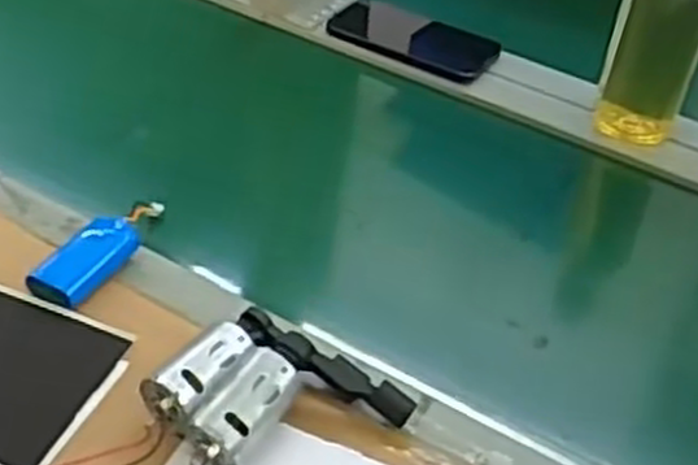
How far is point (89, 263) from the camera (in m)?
0.601
